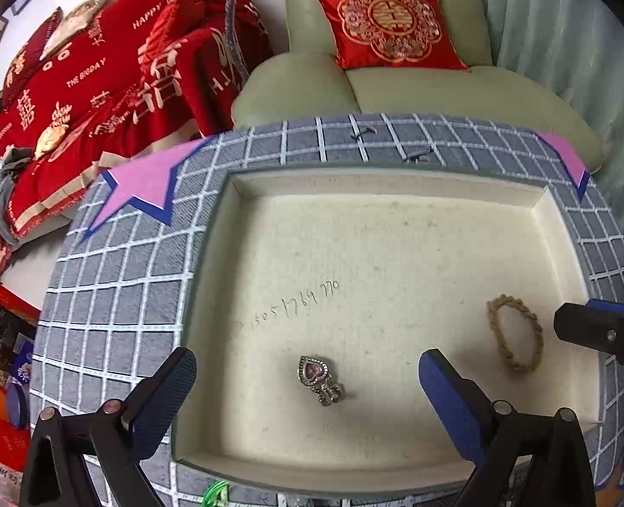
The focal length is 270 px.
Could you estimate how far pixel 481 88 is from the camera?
513 mm

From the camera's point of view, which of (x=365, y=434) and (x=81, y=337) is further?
(x=81, y=337)

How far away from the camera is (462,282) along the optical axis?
6.57 inches

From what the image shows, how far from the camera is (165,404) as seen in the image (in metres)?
0.071

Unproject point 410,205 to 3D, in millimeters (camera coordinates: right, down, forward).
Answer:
(79, -40, 205)

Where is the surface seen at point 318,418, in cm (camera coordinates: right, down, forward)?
(0.4, 9.6, 13.5)

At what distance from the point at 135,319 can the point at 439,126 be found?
1.207 ft

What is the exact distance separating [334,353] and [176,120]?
71.0 centimetres

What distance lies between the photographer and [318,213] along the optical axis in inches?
8.21

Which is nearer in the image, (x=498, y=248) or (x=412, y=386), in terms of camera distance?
(x=412, y=386)

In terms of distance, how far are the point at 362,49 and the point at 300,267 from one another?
72.1cm

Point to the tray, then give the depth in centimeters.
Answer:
(217,246), 18.2 centimeters

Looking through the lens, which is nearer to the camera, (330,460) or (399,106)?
(330,460)

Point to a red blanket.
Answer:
(101,86)

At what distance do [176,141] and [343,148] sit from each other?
0.584 metres

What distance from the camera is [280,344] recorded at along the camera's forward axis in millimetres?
160

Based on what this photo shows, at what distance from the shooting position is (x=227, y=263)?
7.45 inches

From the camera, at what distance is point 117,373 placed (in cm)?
15.8

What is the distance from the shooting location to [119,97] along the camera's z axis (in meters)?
0.734
